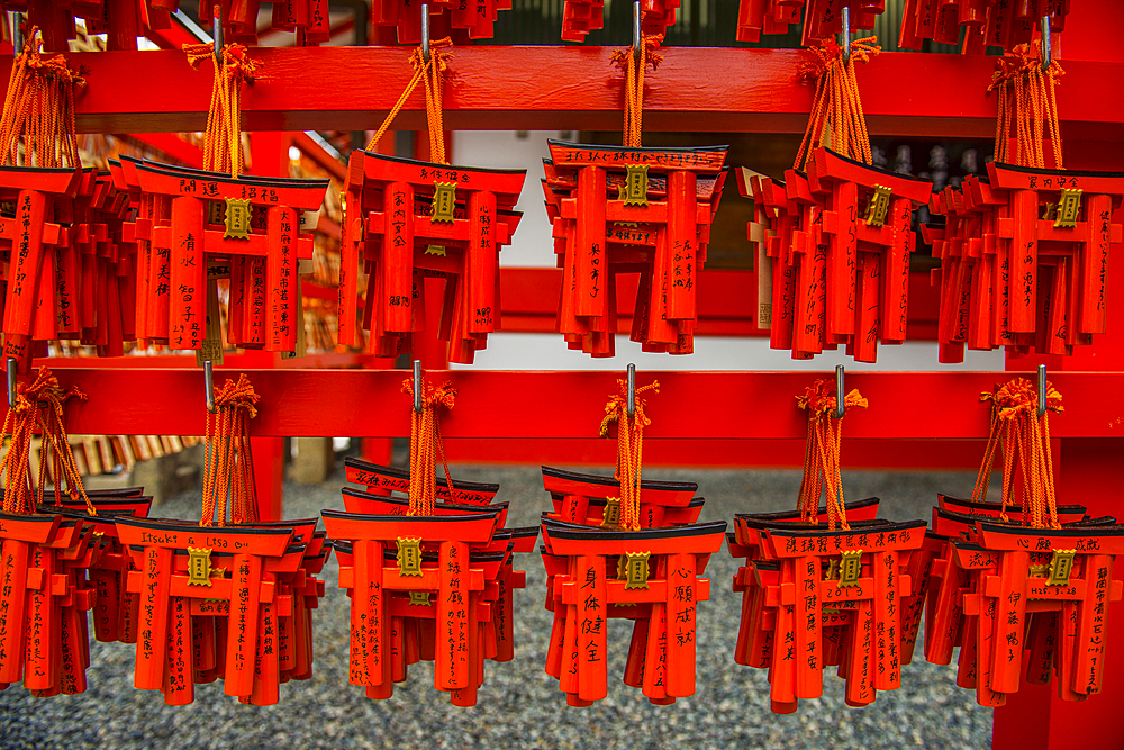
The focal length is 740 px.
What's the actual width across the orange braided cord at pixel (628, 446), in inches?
roughly 1.5 inches

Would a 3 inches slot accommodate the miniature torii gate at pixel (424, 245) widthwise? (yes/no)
no

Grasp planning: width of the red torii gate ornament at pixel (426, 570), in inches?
roughly 6.3 inches

